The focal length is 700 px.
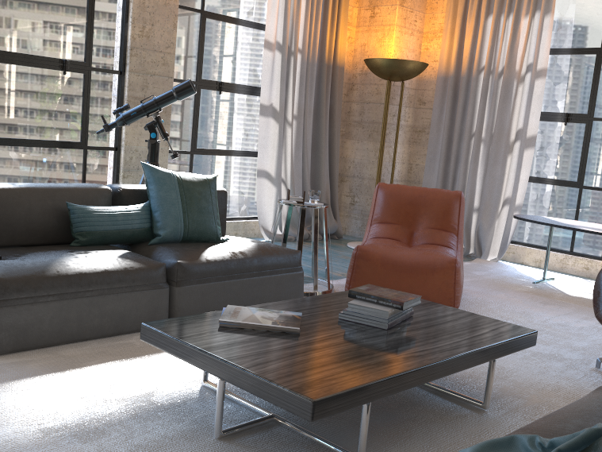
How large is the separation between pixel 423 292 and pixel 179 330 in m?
2.44

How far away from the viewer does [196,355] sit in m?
2.46

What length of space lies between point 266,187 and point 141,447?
15.4 ft

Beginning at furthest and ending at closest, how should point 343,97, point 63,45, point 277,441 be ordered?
point 343,97
point 63,45
point 277,441

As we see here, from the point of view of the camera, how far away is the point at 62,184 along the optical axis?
3.86 meters

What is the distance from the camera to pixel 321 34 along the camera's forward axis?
23.4ft

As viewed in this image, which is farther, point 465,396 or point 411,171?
point 411,171

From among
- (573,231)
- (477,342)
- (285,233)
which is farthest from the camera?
(573,231)

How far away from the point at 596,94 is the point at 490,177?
1.18 meters

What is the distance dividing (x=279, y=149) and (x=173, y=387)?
4.17m

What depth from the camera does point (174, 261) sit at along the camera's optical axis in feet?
12.2

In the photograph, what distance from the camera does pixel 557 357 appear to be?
12.7 ft

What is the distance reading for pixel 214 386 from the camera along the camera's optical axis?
2.88 metres

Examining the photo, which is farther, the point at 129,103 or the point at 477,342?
the point at 129,103

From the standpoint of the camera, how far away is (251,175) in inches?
275

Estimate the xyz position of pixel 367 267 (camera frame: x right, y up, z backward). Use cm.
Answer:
(45, -28, -479)

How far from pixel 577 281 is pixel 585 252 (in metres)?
0.55

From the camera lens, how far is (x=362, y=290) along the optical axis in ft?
10.2

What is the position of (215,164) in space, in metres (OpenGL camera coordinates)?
(-0.81, 0.58, -6.61)

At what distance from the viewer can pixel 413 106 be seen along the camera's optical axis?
7.77 m

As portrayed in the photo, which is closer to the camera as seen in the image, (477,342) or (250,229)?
(477,342)

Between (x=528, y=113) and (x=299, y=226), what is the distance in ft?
9.40

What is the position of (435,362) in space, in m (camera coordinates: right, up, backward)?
(0.49, -0.49, -2.58)
